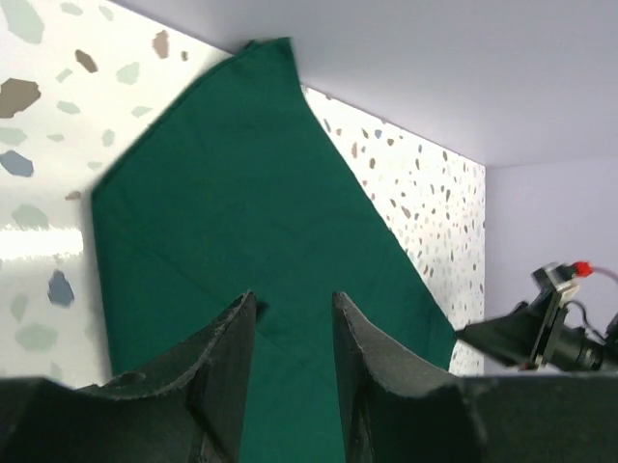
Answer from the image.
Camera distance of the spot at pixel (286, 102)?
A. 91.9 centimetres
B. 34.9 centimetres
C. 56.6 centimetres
B
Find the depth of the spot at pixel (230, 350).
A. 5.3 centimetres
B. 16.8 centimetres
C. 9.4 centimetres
C
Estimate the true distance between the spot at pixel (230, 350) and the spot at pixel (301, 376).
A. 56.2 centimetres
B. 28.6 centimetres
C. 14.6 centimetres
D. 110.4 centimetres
B
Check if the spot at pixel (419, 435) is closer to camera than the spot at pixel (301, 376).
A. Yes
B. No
A
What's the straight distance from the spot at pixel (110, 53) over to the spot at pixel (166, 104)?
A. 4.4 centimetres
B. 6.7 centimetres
A
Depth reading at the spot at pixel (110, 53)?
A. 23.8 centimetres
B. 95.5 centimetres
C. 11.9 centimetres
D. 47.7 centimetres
A
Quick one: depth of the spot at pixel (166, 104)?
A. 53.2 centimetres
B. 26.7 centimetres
B
